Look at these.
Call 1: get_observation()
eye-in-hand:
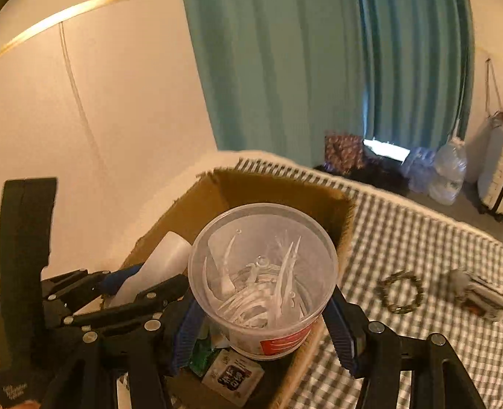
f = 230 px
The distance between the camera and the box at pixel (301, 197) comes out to 28 cm.
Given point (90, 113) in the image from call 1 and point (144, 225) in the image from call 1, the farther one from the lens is point (144, 225) in the image from call 1.
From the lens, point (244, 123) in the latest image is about 81 cm away.
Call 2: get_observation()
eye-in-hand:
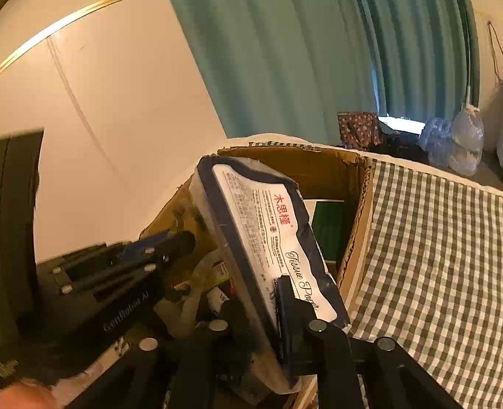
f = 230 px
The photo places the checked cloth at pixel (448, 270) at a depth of 20 cm.
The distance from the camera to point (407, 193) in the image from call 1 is 120 cm.
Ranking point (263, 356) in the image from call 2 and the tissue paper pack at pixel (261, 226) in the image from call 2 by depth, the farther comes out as the tissue paper pack at pixel (261, 226) in the image from call 2.
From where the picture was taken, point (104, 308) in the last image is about 7 cm away.
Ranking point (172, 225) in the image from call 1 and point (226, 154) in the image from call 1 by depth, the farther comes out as point (226, 154) in the image from call 1.
